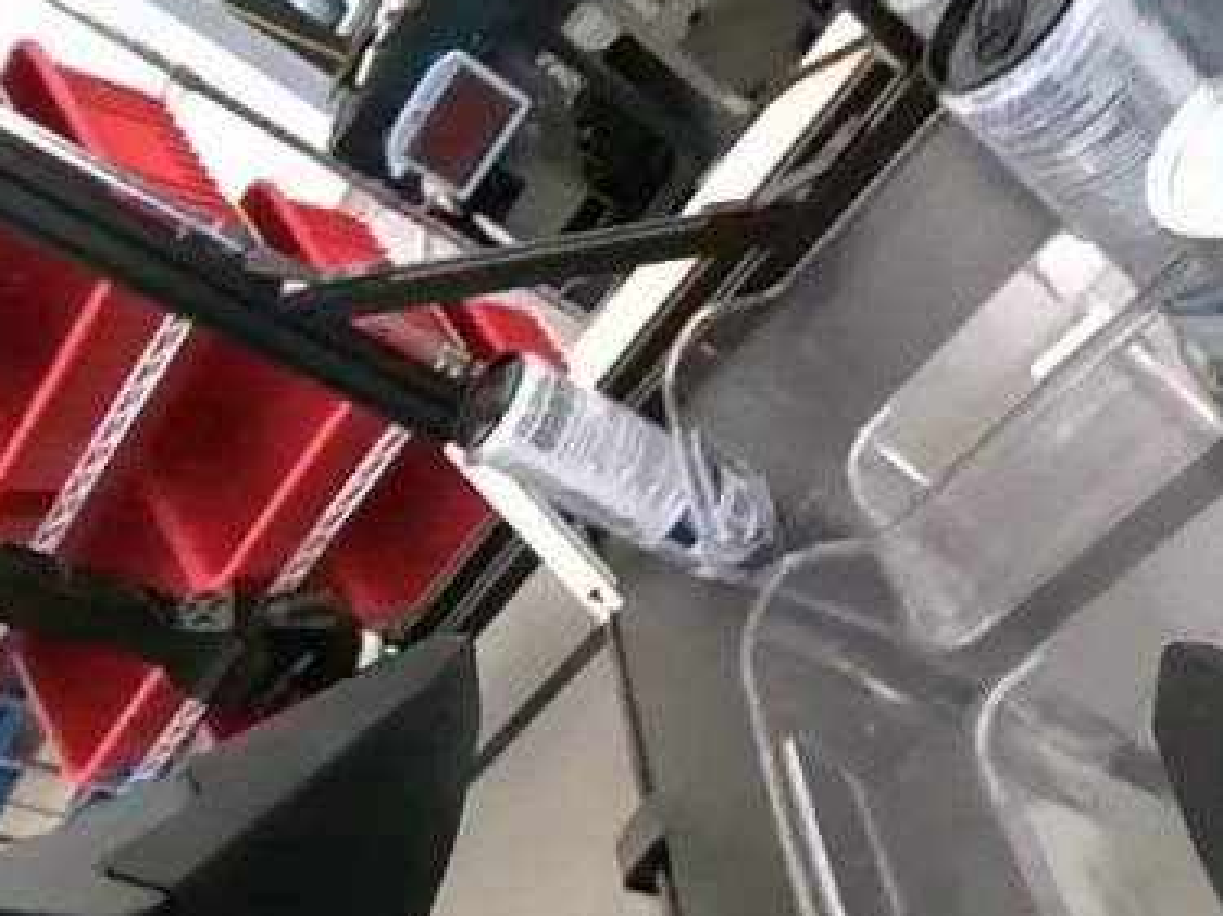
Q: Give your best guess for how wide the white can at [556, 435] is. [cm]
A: approx. 5.6 centimeters
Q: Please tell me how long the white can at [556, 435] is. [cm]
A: approx. 16.7 centimeters
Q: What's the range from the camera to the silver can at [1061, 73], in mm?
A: approx. 278 millimeters
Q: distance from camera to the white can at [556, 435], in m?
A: approx. 0.484 meters
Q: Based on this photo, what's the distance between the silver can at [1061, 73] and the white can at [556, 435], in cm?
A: approx. 27.8 centimeters
